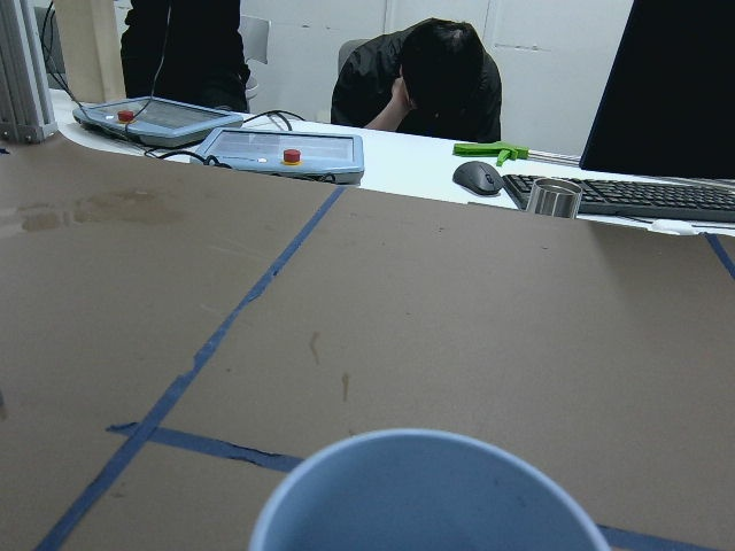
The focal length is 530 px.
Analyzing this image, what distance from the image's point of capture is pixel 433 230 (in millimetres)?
532

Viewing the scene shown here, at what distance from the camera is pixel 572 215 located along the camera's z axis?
614mm

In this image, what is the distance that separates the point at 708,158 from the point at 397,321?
1.652 feet

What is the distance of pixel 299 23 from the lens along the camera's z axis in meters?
2.385

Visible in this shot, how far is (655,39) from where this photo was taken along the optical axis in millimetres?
558

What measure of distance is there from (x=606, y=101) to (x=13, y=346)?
598mm

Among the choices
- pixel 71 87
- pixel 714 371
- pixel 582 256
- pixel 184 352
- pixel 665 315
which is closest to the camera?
pixel 184 352

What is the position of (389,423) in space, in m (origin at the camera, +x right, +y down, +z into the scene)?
(0.012, 0.082, 0.293)

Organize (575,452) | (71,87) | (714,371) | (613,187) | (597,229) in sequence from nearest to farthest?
(575,452) → (714,371) → (597,229) → (613,187) → (71,87)

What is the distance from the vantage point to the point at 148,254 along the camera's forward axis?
1.442ft

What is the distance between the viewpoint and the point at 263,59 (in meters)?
1.864

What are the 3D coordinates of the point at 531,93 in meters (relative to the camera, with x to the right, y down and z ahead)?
(0.714, -0.794, 2.336)

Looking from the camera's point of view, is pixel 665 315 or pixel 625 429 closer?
pixel 625 429

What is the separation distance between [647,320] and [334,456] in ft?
1.160

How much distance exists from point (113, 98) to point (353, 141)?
694 millimetres

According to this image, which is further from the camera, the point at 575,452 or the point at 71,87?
the point at 71,87

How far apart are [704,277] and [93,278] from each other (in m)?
0.523

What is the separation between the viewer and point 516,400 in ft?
1.044

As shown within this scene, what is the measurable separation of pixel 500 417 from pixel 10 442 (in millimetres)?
255

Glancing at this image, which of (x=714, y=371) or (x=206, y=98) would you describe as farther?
(x=206, y=98)

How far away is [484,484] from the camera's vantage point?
144 millimetres

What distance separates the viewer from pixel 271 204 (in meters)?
0.556

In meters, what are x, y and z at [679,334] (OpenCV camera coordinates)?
(0.232, 0.046, 0.396)
